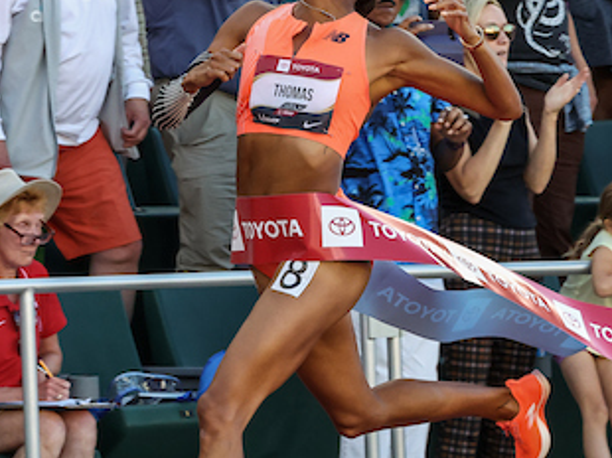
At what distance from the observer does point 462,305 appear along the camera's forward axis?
12331 mm

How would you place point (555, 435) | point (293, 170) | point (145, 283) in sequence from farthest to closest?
1. point (555, 435)
2. point (145, 283)
3. point (293, 170)

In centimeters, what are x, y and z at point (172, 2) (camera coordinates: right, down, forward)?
(-59, -100, 1621)

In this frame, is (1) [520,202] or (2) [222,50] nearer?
(2) [222,50]

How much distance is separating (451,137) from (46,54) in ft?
6.71

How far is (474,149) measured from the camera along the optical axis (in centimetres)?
1559

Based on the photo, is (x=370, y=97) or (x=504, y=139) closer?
(x=370, y=97)

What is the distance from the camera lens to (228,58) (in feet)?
35.4

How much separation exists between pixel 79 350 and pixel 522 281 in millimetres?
4289

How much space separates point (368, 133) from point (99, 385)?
1.66m

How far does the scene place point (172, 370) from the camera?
593 inches

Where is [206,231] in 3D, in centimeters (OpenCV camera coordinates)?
(-43, 1, 1577)

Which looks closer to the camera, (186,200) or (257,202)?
(257,202)

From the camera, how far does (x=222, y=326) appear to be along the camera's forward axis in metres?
15.7

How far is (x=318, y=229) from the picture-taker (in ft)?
32.6

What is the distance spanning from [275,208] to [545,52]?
6614 millimetres

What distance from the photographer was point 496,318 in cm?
1256

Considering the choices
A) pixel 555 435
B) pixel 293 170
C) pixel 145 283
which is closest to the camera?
pixel 293 170

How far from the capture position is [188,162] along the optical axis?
51.8 ft

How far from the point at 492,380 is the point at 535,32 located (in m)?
1.84

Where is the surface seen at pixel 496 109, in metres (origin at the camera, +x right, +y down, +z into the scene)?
(0.55, -0.34, 10.53)

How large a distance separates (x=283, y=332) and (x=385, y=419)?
117 centimetres

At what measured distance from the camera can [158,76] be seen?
16.5m
